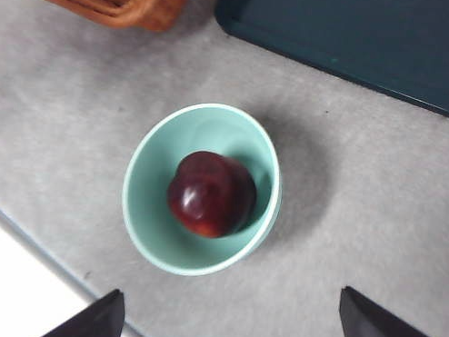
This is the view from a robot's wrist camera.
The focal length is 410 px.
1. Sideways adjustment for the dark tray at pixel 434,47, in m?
Roughly 0.141 m right.
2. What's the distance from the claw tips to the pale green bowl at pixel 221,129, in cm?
Distance is 21.0 cm.
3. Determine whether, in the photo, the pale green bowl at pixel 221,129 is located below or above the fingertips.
In the photo, the pale green bowl at pixel 221,129 is above the fingertips.
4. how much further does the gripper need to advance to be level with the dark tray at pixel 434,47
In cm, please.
About 20.3 cm along the axis.
